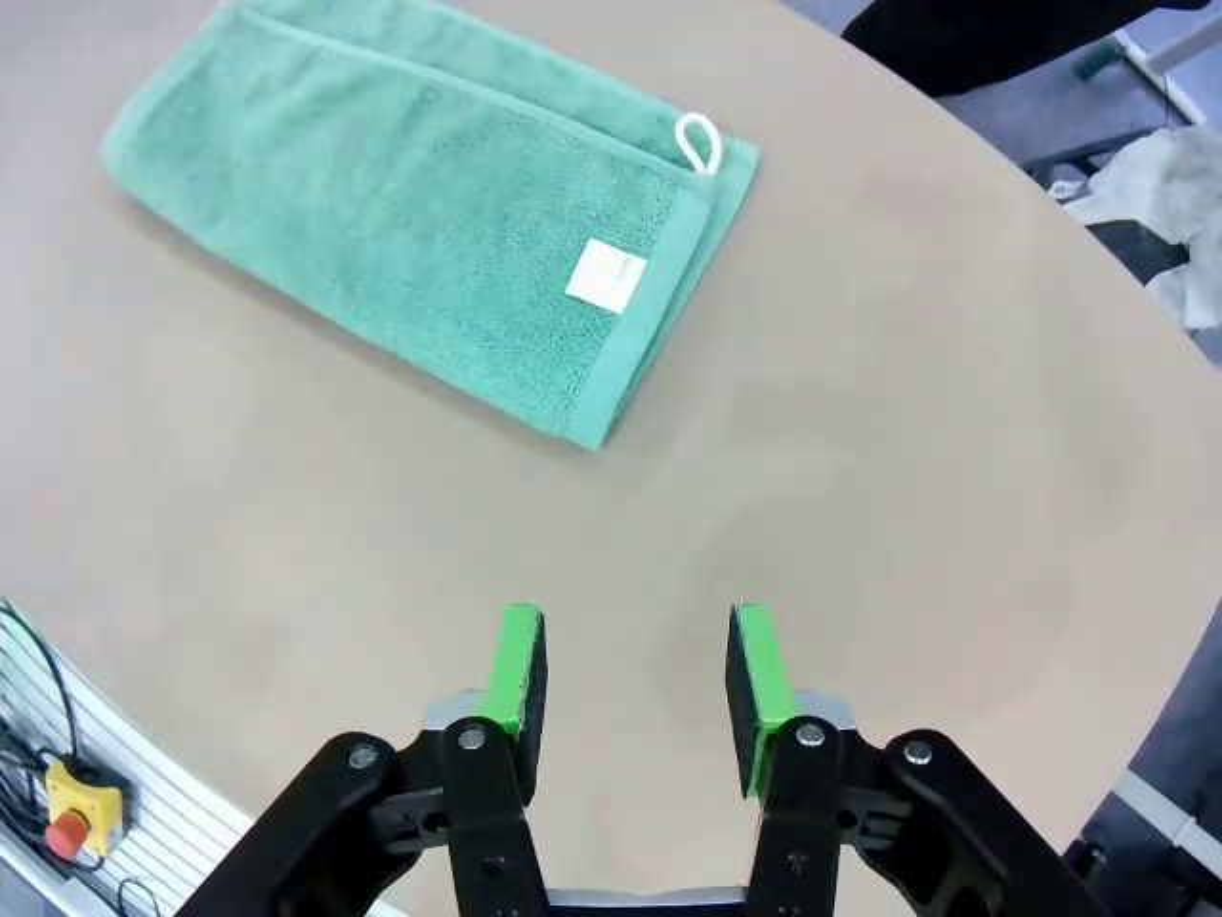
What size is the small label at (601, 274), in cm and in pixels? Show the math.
True size ≈ 3.2 cm
Edge pixels: (577, 265), (635, 288)
Apparent size = sqrt((635 - 577)^2 + (288 - 265)^2) = 62 px
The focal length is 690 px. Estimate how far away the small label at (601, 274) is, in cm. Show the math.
Distance = focal length * true size / apparent size = 690 * 3.2 / 62 = 35.6 cm
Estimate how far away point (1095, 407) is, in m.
0.349
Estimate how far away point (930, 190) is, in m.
0.340
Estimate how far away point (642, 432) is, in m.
0.352
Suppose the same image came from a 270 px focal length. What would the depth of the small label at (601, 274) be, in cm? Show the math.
Distance = focal length * true size / apparent size = 270 * 3.2 / 62 = 13.9 cm
